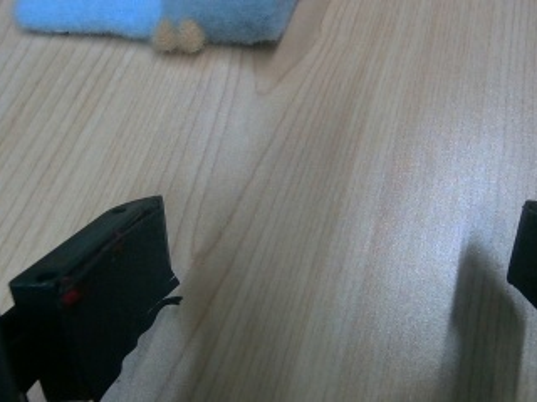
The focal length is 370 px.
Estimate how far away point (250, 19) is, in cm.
12.3
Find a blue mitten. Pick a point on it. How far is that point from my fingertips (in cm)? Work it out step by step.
Where the fingertips would meet: pixel (336, 225), depth ~ 11.4 cm
Blue mitten: pixel (183, 24), depth ~ 12.8 cm
Forward = object depth - fingertip depth = 12.8 - 11.4 = 1.4 cm
Right of the fingertips ~ -5.3 cm
Down from the fingertips ~ -7.0 cm
Total distance = sqrt(forward**2 + right**2 + down**2) = sqrt(1.4**2 + (-5.3)**2 + (-7.0)**2) = 8.9 cm
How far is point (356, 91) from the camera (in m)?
0.125
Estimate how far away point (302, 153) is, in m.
0.116
